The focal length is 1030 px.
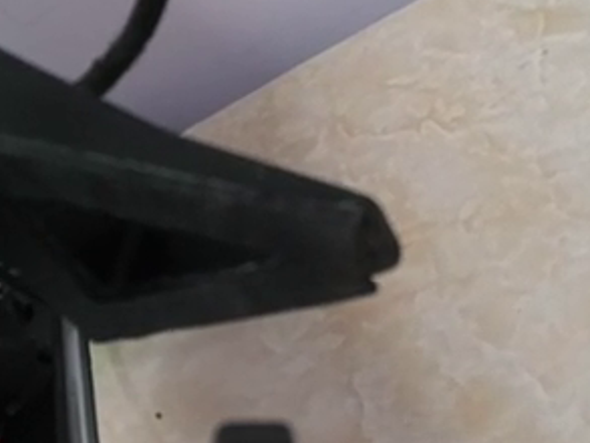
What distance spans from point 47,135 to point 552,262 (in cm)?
32.5

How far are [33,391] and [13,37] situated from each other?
0.253m

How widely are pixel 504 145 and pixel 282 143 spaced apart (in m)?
0.144

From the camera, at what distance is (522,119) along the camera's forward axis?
0.513 metres

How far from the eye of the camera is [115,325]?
0.603 ft

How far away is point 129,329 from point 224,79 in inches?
20.77

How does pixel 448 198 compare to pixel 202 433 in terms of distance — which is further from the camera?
pixel 448 198

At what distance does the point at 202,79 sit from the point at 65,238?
0.533 metres

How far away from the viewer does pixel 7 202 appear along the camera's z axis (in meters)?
0.158

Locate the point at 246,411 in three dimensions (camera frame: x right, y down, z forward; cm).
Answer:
(-2.1, 8.4, 45.0)

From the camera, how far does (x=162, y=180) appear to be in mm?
141

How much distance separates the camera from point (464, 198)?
1.607 feet

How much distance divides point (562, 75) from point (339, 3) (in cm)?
20.7

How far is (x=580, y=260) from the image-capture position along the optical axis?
0.426 metres

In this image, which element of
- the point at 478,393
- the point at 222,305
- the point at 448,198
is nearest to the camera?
the point at 222,305

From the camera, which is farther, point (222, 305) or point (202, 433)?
point (202, 433)

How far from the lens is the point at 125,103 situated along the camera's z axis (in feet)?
2.282

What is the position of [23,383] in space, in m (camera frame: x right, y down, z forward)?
(-0.138, 0.082, 0.507)

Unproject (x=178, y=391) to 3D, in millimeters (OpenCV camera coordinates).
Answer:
(-56, 81, 482)

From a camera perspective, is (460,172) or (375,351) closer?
(375,351)

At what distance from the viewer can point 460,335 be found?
0.427 metres

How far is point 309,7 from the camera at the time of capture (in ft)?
2.241

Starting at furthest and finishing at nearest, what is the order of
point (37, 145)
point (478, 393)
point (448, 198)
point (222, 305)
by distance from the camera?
1. point (448, 198)
2. point (478, 393)
3. point (222, 305)
4. point (37, 145)
